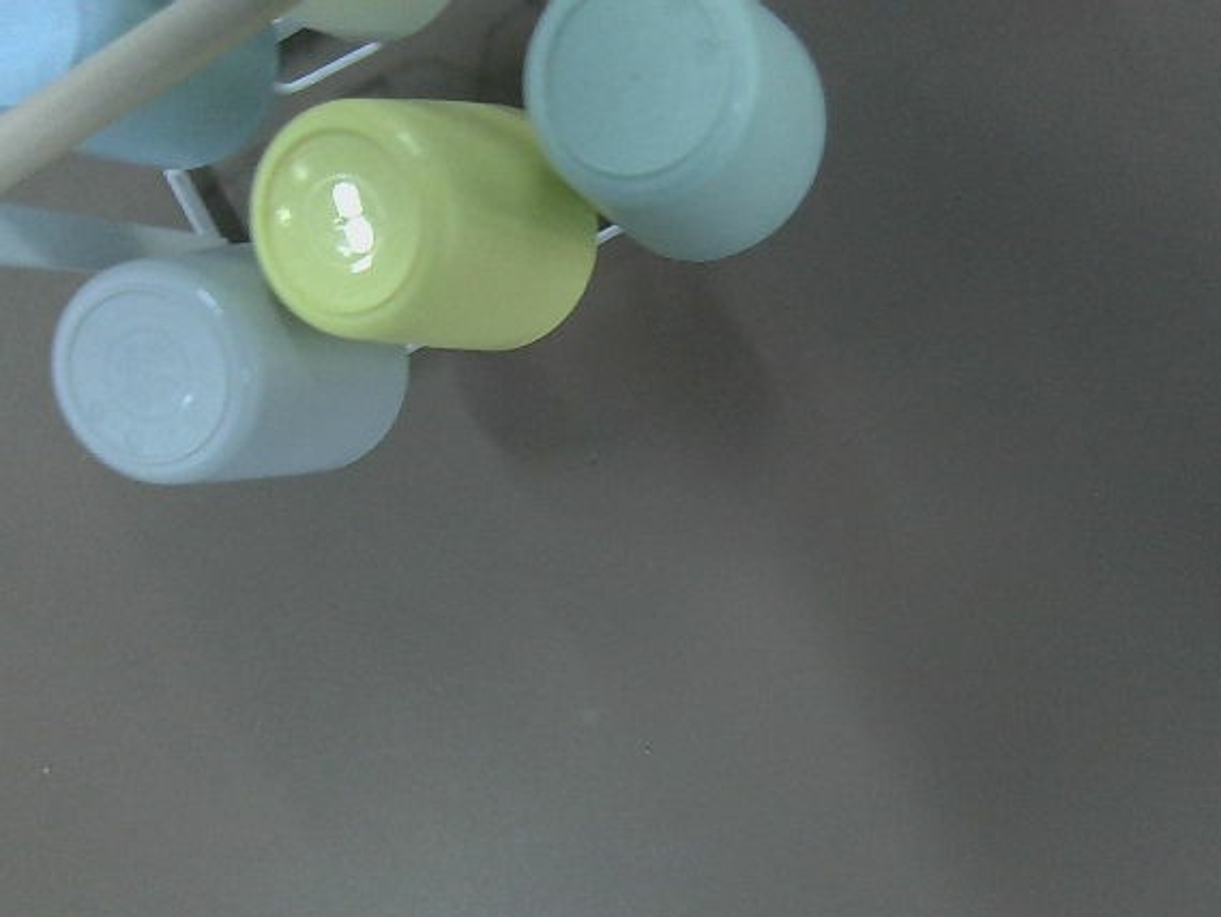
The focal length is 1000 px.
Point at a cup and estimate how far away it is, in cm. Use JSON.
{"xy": [187, 381], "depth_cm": 25.4}
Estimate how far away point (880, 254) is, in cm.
38.8
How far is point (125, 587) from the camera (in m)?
0.44
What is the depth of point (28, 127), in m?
0.23
